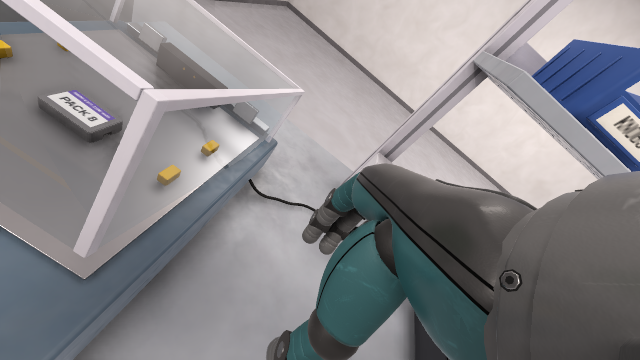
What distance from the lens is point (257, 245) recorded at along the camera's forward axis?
16.99 inches

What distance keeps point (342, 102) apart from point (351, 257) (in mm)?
3252

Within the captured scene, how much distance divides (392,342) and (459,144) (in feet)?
17.188

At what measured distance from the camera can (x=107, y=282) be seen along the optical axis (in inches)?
8.95

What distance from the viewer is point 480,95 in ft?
14.379

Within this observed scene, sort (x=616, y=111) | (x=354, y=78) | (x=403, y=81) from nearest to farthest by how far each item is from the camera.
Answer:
(x=616, y=111), (x=354, y=78), (x=403, y=81)

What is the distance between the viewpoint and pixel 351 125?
113.59 inches

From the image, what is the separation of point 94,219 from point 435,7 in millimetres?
5056

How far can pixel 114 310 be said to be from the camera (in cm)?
24.9

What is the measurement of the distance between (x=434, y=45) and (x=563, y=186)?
3.629 metres

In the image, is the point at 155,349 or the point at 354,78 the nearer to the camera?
the point at 155,349

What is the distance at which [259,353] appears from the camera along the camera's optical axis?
335 millimetres

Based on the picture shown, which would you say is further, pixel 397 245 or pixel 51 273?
pixel 51 273

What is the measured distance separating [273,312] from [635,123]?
0.495 metres

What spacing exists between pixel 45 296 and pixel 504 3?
527.9 centimetres

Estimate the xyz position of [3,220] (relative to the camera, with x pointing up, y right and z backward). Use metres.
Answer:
(-0.034, -0.266, -0.212)

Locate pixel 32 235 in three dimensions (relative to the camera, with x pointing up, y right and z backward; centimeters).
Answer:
(-4.8, -24.7, -21.6)

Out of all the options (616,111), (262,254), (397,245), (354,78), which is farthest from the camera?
(354,78)

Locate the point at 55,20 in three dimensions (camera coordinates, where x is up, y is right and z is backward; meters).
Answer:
(0.067, -0.111, -0.106)

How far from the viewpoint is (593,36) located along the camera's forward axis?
360.2 centimetres

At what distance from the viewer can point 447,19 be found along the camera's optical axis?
3.974 metres

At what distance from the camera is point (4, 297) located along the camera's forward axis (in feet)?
0.621

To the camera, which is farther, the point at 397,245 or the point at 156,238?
the point at 156,238
